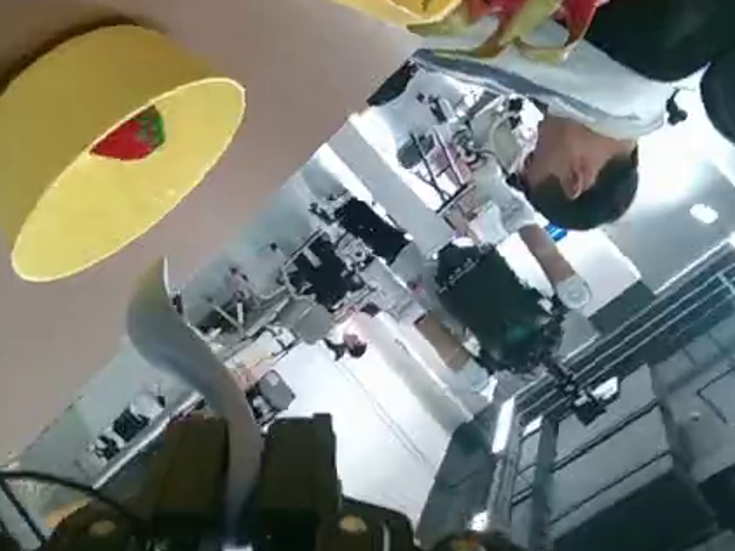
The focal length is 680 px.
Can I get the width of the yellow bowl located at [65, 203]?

0.096 meters.

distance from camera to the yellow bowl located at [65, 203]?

0.304 meters.

